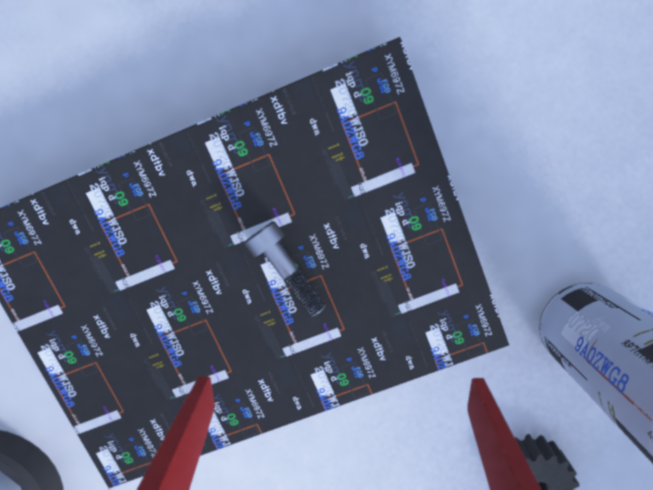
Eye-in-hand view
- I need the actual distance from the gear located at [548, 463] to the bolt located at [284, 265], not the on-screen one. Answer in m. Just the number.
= 0.203
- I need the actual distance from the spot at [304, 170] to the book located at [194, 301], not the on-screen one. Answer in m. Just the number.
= 0.093
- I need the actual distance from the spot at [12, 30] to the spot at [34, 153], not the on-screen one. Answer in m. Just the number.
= 0.066
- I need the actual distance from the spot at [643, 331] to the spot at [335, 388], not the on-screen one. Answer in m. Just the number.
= 0.155
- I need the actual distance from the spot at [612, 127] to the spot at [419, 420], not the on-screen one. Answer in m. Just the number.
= 0.211
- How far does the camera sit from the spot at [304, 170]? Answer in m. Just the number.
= 0.235
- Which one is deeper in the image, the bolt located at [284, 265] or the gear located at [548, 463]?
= gear
